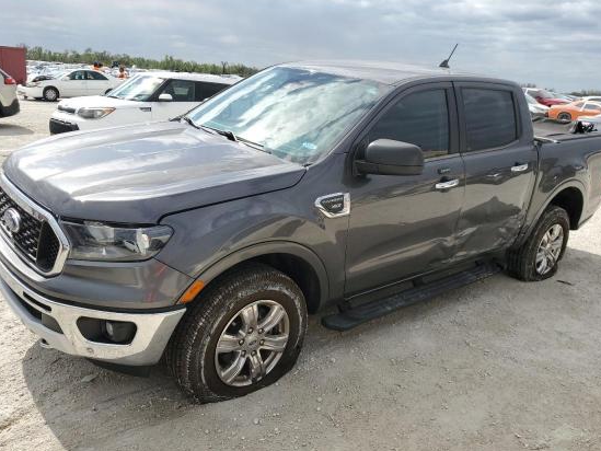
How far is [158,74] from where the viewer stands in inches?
441

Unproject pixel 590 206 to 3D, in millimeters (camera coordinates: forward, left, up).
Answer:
(5580, -2903, 192)

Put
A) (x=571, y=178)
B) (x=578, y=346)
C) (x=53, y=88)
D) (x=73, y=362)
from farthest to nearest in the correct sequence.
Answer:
(x=53, y=88) > (x=571, y=178) > (x=578, y=346) > (x=73, y=362)

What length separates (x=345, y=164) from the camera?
3.24 meters

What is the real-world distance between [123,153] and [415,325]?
2.42m

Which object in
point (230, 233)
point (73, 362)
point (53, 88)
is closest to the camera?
point (230, 233)

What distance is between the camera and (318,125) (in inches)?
136

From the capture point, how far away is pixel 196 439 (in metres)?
2.81

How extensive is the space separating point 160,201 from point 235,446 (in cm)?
126

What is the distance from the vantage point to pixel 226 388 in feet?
9.97

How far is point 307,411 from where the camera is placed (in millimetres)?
3092

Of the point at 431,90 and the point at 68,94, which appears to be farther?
the point at 68,94

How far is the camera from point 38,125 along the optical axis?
14.9m

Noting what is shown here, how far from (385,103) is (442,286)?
5.13 ft

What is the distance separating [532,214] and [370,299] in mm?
1974

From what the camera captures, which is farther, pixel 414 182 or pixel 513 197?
pixel 513 197

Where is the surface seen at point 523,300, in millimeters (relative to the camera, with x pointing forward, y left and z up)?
(4870, -1953, -656)

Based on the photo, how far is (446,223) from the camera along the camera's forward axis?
12.9 feet

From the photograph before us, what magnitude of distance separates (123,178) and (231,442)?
1.43 meters

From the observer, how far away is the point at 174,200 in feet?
8.68

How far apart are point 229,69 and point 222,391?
47.4 meters

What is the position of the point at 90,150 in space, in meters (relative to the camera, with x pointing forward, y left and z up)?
(3.30, 1.23, 0.44)
